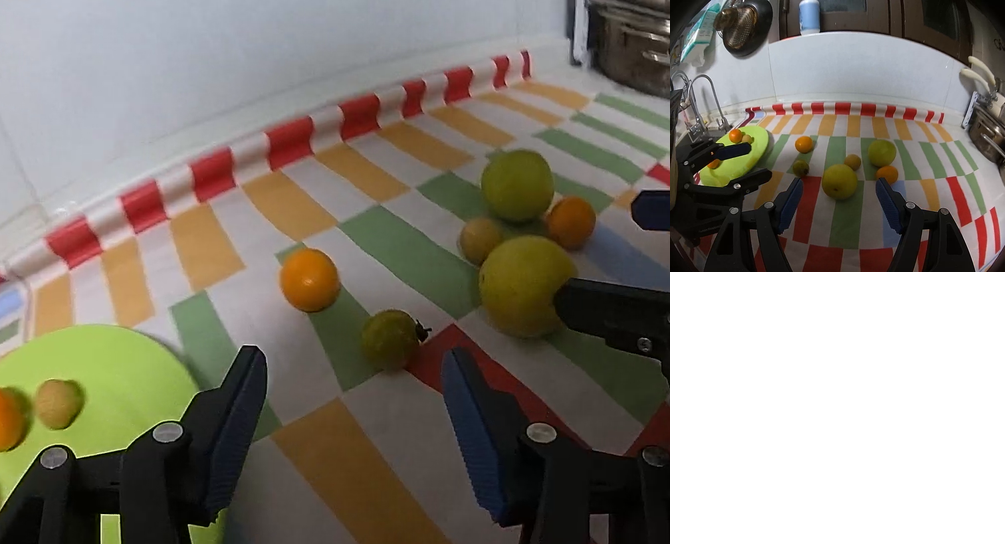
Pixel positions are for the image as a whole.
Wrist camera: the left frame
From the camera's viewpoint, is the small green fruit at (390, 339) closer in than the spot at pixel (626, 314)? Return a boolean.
False
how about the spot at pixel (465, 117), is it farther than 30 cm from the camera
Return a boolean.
True
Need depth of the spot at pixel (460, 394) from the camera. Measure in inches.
3.9 in
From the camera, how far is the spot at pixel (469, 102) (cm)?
42.0 cm
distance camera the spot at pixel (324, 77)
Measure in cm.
36.0 cm
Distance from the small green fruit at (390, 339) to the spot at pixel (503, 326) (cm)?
5.4 cm
